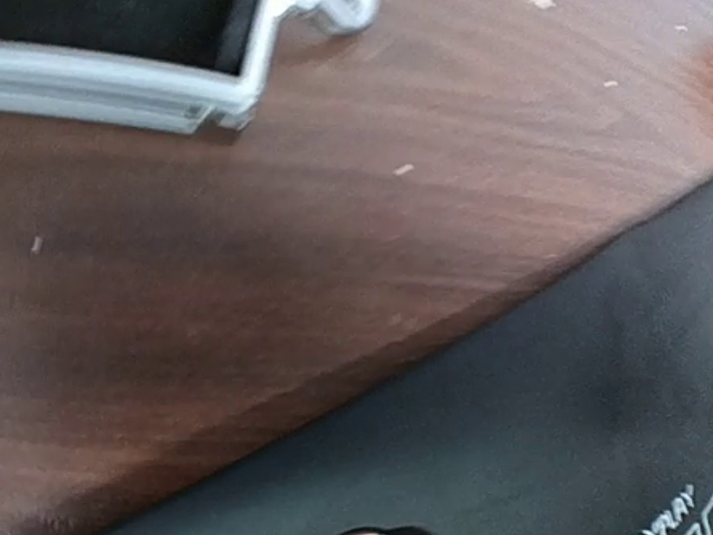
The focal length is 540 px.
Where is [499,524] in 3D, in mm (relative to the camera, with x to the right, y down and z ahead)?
(53, 91, 174)

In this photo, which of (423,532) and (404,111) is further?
(404,111)

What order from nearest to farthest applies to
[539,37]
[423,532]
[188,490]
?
[188,490] < [423,532] < [539,37]

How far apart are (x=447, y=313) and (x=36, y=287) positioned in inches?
5.40

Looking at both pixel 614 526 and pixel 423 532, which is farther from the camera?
pixel 614 526

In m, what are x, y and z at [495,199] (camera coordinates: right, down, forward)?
(0.055, -0.027, 0.206)

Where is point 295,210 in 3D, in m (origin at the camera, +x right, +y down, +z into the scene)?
(-0.020, -0.019, 0.177)

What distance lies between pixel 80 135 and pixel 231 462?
0.115 metres

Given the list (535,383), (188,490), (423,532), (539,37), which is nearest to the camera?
(188,490)

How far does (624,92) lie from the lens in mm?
255

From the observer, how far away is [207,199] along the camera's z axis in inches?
6.58

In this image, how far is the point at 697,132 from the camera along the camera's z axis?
10.89 inches

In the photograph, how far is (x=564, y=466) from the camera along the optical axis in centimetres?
18.8

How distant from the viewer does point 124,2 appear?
0.153 m

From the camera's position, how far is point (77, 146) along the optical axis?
0.156m

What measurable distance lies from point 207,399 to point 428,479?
77 millimetres

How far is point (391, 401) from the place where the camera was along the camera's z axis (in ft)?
0.552

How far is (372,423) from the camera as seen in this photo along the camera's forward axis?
165 millimetres

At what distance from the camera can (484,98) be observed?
8.52 inches

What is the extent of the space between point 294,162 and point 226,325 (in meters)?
0.060

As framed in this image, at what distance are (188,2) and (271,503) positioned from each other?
0.163 m

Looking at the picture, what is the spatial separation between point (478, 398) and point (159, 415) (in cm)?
10.6
